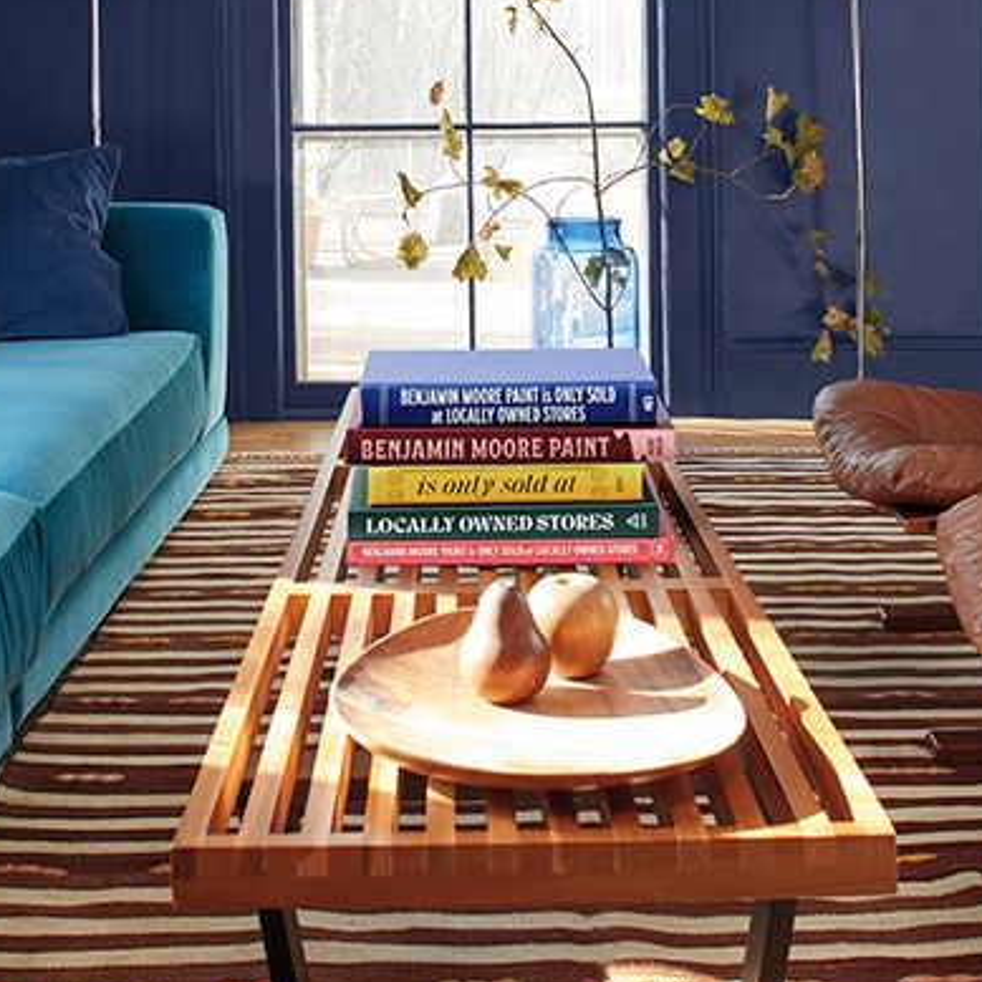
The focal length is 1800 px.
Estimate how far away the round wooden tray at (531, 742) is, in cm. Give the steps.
Opposite edges: (330, 696), (741, 701)
Real span ≈ 30.7 cm
Span in pixels = √((741 − 330)² + (701 − 696)²) = 411 px
Depth = focal length × real span / span in pixels = 1800 × 30.7 / 411 = 134.5 cm
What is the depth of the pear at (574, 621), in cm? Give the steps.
Opposite edges: (573, 572), (573, 681)
Real span ≈ 8.6 cm
Span in pixels = 681 − 572 = 109 px
Depth = focal length × real span / span in pixels = 1800 × 8.6 / 109 = 142.0 cm
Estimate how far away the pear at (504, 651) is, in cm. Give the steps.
Opposite edges: (504, 579), (504, 707)
Real span ≈ 9.6 cm
Span in pixels = 707 − 579 = 128 px
Depth = focal length × real span / span in pixels = 1800 × 9.6 / 128 = 135.0 cm
